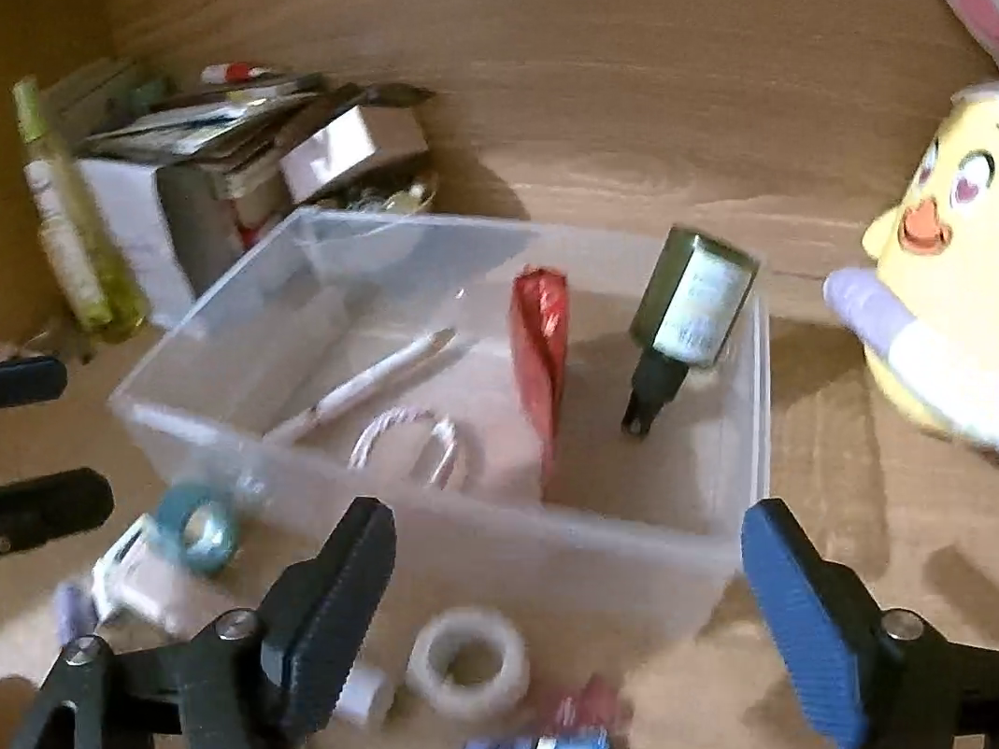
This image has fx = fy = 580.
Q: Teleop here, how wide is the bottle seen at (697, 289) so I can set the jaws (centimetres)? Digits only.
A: 3.9
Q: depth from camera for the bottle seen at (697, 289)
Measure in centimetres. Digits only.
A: 22.4
